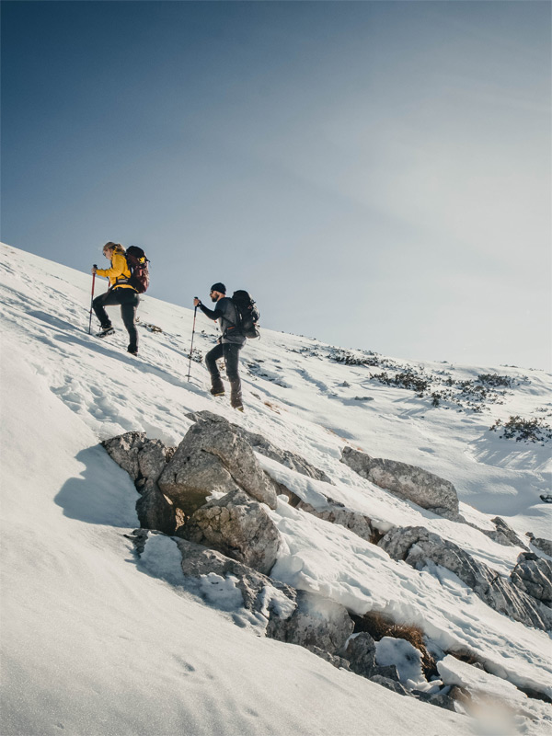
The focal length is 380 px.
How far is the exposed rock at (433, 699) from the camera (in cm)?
307.0
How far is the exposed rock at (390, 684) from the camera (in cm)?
306.8
